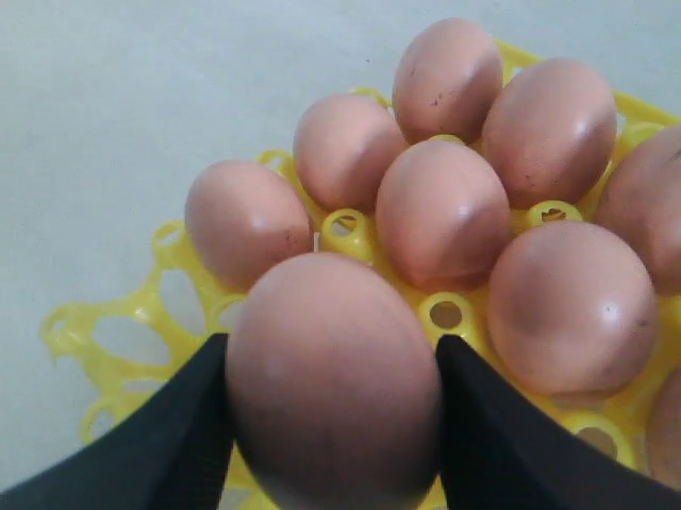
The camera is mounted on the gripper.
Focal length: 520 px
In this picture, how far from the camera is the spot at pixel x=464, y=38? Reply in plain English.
The depth is 19.0 centimetres.
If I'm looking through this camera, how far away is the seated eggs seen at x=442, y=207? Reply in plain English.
15.1 centimetres.
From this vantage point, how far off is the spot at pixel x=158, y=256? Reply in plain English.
Estimated at 19.8 centimetres.
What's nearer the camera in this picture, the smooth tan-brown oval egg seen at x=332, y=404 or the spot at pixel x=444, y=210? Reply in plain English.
The smooth tan-brown oval egg seen at x=332, y=404 is in front.
